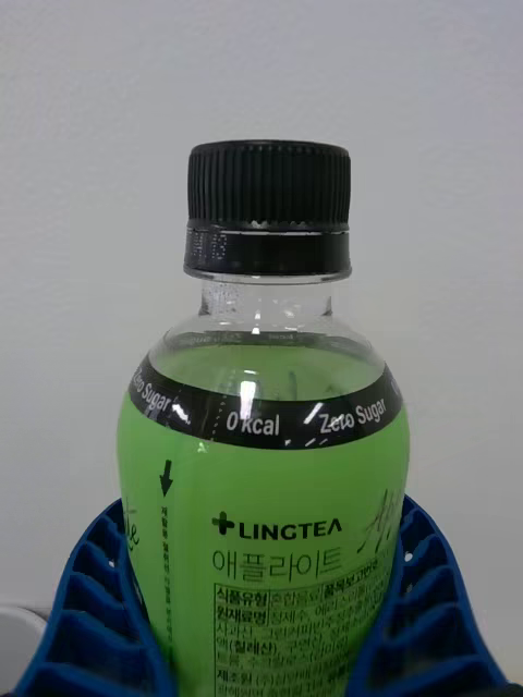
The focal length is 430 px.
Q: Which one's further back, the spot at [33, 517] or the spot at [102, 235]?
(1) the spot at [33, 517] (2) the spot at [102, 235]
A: (1)
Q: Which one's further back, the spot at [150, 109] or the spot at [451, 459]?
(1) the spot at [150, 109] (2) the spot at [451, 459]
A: (2)
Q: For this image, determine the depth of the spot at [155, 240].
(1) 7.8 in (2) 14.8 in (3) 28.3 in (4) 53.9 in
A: (1)
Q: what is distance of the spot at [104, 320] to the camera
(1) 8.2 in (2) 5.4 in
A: (1)
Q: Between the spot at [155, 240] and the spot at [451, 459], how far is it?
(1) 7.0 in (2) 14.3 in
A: (1)
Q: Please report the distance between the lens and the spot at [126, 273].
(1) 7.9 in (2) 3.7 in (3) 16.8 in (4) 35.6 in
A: (1)
